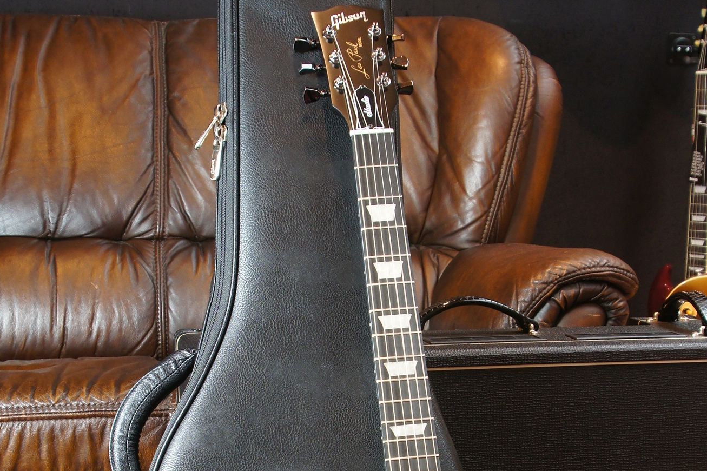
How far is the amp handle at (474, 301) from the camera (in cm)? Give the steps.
Opposite edges: (420, 316), (539, 324)
Real span ≈ 15.5 cm
Apparent span = √((539 − 420)² + (324 − 316)²) = 119 px
Focal length ≈ 1440 px
Depth = focal length × real span ÷ apparent span = 1440 × 15.5 ÷ 119 = 187.6 cm
